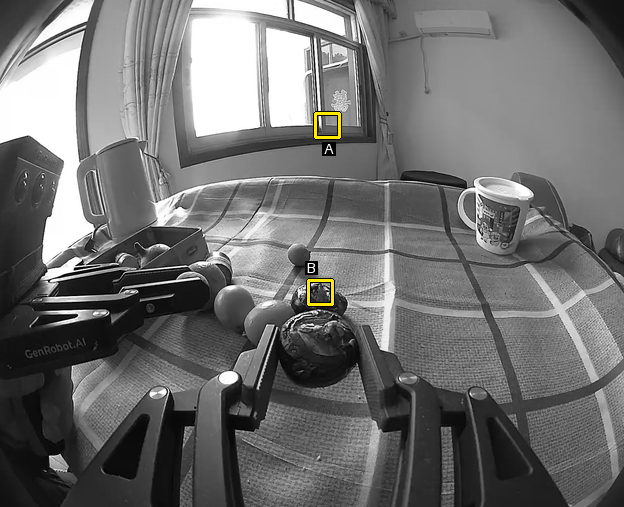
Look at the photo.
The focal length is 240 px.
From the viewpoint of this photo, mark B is 0.187m away.
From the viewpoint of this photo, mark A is 1.830m away.
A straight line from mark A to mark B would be 1.985m long.
